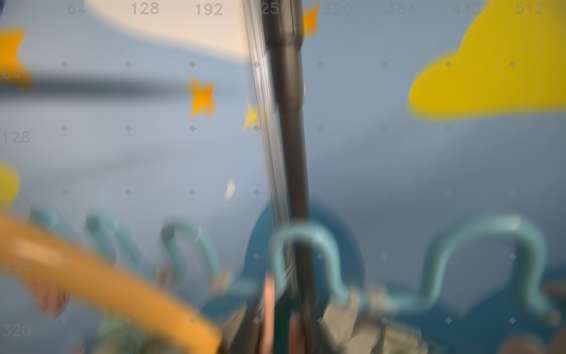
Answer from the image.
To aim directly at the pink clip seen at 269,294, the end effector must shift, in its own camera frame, up.
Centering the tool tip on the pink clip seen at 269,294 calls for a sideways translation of 0.4 centimeters left.
